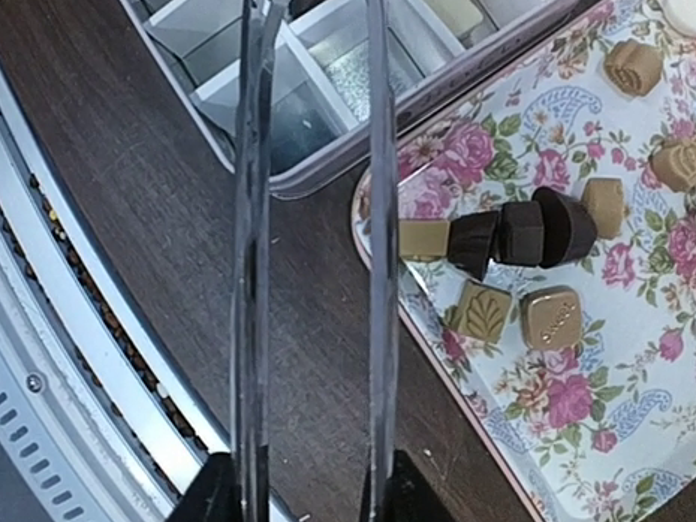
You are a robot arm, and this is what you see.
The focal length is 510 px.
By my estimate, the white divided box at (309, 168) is 0.171m from the camera.
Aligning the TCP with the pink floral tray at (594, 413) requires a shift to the right.
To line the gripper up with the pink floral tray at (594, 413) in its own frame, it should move 0.132m to the right and 0.079m down.
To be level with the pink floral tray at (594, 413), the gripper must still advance 0.074m.
